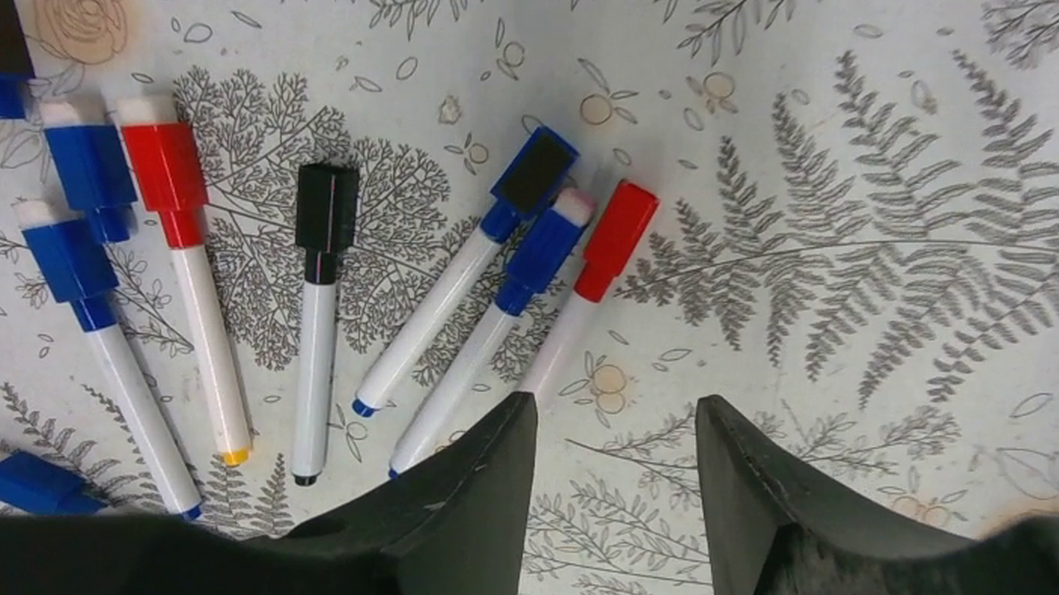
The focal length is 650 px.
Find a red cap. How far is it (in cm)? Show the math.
Pixel: (633, 205)
Edge pixels: (584, 297), (642, 188)
Apparent size = √((642 − 584)² + (297 − 188)²) = 123 px
True size ≈ 3.5 cm
Distance from the camera = focal length × true size ÷ apparent size = 650 × 3.5 ÷ 123 = 18.5 cm
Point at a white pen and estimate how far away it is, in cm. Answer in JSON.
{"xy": [327, 183], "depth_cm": 18.0}
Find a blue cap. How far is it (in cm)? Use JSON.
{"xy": [29, 484], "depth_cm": 21.8}
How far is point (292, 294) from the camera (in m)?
0.202
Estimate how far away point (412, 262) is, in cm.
19.6
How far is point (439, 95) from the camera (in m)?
0.181
